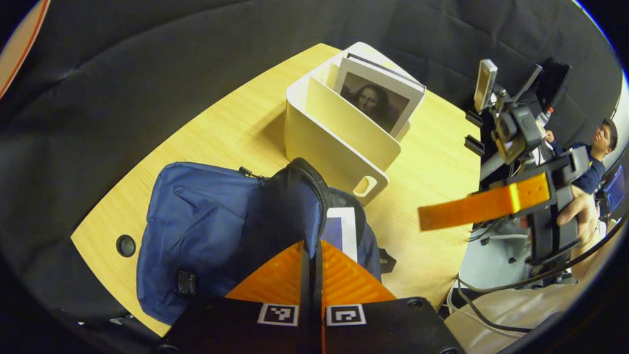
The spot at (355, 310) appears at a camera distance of 2.8 inches.
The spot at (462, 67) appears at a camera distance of 36.7 inches.
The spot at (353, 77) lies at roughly 14.4 inches from the camera.
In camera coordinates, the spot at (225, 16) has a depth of 11.6 inches.
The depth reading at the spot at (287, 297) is 3.4 inches.
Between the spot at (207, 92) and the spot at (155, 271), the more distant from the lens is the spot at (207, 92).
